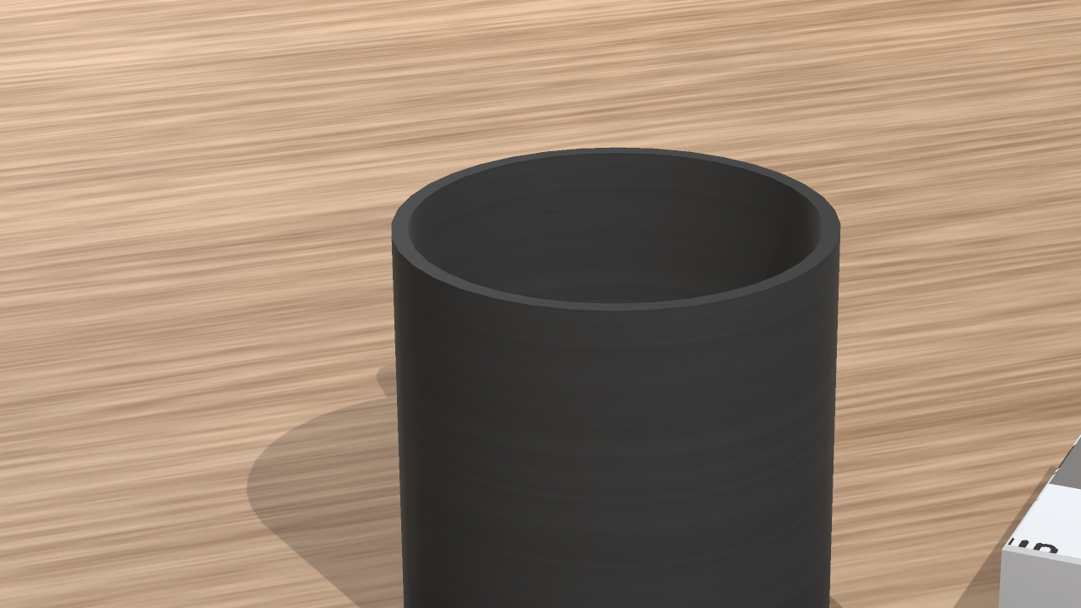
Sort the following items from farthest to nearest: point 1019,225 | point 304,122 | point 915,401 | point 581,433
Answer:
point 304,122, point 1019,225, point 915,401, point 581,433

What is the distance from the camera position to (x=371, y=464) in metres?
0.61

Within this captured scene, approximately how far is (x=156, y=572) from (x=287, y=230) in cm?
18.0

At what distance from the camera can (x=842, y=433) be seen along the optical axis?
62.5 centimetres

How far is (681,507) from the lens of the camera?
50.3 centimetres

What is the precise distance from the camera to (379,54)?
34.14 inches

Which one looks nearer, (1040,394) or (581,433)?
(581,433)

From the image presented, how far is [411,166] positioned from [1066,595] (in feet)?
0.99

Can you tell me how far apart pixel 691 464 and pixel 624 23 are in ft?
1.34

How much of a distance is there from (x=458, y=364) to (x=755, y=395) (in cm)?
5.1

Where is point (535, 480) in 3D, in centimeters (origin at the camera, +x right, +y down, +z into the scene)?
(-0.1, 3.0, 50.3)

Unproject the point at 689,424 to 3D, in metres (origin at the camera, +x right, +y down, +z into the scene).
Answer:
(0.025, 0.020, 0.498)

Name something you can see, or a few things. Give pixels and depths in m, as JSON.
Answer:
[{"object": "mug", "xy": [618, 396], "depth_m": 0.494}]

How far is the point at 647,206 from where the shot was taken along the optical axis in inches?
22.11

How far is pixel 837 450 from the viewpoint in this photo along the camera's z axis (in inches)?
24.32

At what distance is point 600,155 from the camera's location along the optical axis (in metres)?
0.56

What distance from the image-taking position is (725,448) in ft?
1.65

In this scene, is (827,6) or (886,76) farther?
(827,6)
